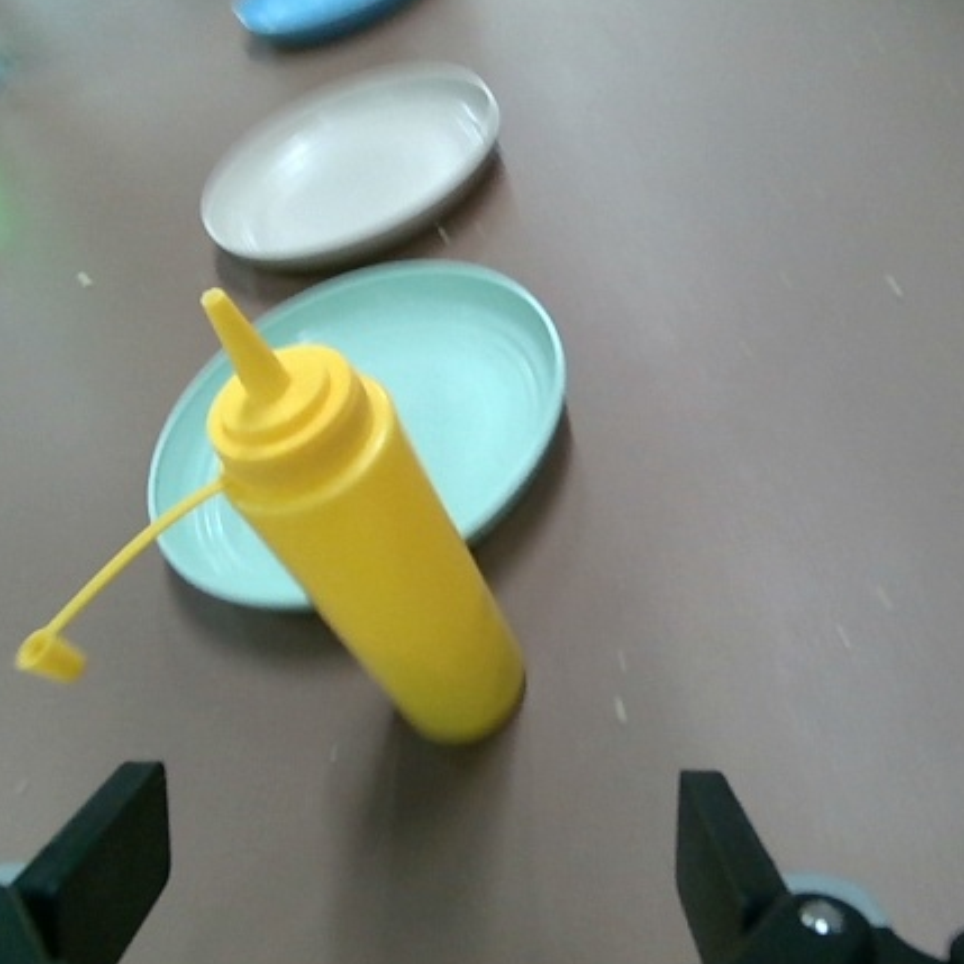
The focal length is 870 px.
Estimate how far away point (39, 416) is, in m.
0.510
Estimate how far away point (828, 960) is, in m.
0.096
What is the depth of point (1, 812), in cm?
33.8
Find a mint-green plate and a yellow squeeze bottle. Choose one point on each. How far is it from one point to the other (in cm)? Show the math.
Mint-green plate: pixel (466, 349), depth ~ 42.1 cm
Yellow squeeze bottle: pixel (326, 477), depth ~ 20.1 cm
Difference across the image ~ 6.6 cm
Depth difference = 42.1 - 20.1 = 22.0 cm
Total distance = sqrt(difference across the image**2 + depth difference**2) = sqrt(6.6**2 + 22.0**2) = 23.0 cm
